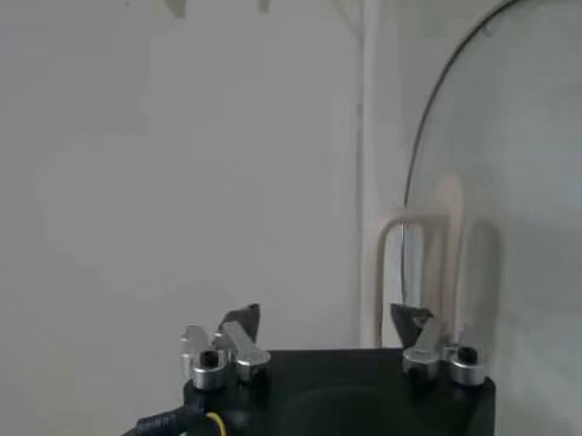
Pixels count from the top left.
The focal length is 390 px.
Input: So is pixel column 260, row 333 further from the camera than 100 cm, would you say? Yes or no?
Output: No.
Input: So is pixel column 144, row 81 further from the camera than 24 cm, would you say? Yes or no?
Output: Yes.
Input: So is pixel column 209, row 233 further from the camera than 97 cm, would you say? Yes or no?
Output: No.
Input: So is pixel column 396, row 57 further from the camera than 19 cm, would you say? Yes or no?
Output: Yes.
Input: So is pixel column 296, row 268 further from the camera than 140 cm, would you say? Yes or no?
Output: No.
